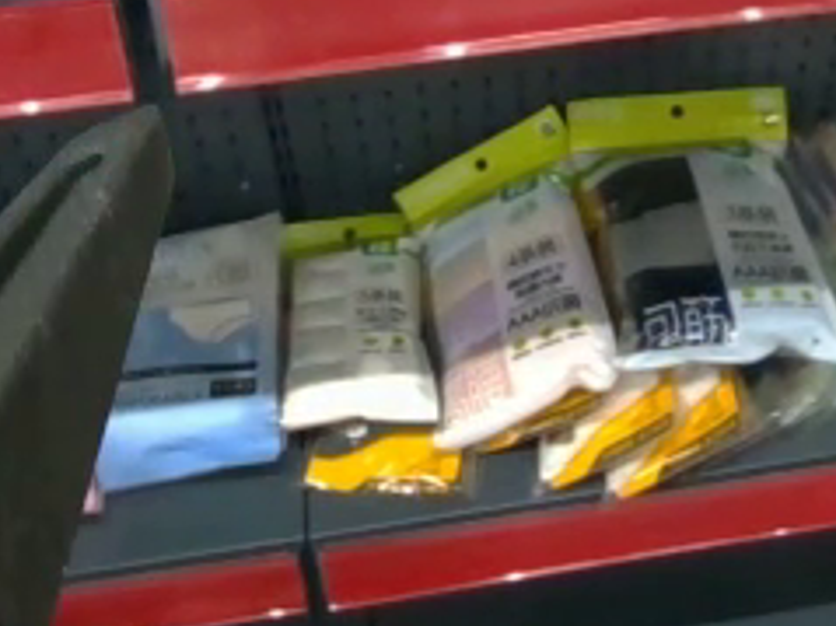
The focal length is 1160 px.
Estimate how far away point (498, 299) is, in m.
0.734
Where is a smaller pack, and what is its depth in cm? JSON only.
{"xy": [722, 299], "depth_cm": 67.5}
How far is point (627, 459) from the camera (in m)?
0.682
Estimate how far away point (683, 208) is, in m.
0.725
